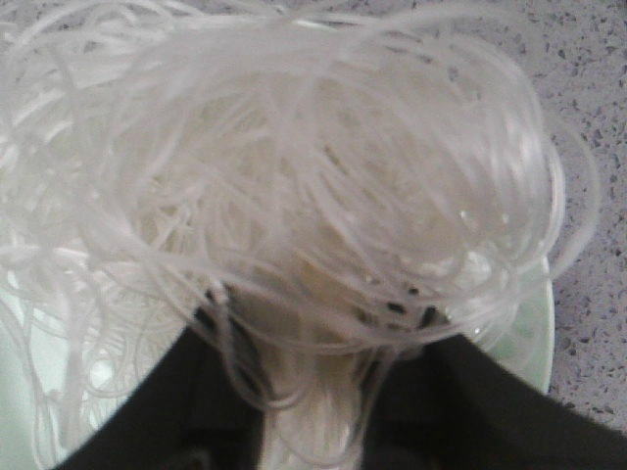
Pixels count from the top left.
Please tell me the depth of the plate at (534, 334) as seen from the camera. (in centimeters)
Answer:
14.8 cm
